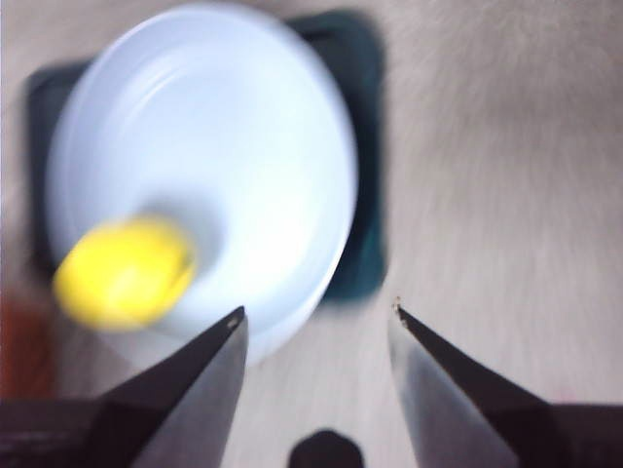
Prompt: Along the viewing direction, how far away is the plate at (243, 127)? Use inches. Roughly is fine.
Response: 10 in

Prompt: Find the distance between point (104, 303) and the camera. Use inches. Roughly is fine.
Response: 9 in

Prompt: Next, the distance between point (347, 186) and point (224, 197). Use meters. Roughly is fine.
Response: 0.08 m

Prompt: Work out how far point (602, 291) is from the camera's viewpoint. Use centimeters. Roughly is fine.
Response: 20 cm

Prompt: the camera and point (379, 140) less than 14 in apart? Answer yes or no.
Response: yes

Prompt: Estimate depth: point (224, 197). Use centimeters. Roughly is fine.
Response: 26 cm

